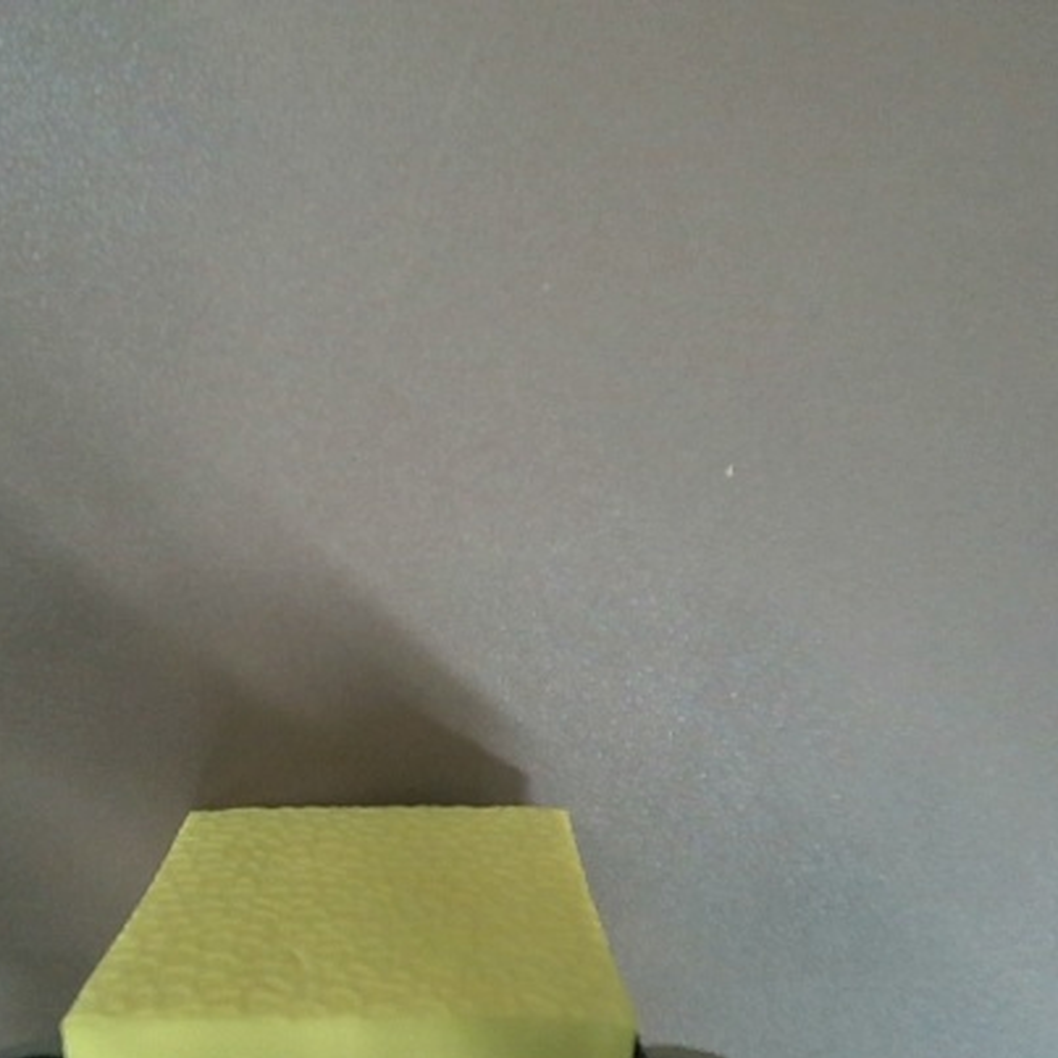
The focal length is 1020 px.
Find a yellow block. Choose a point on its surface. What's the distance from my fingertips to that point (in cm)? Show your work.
Where the fingertips would meet: pixel (375, 1026), depth ≈ 16.4 cm
Yellow block: pixel (353, 1035), depth ≈ 10.4 cm
Forward = object depth − fingertip depth = 10.4 − 16.4 = -6.0 cm
Right of the fingertips ≈ 0.1 cm
Down from the fingertips ≈ -2.2 cm
Total distance = √(forward² + right² + down²) = √((-6.0)² + 0.1² + (-2.2)²) = 6.4 cm
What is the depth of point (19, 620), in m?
0.151
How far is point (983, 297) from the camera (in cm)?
16.4
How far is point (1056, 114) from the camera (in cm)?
15.9
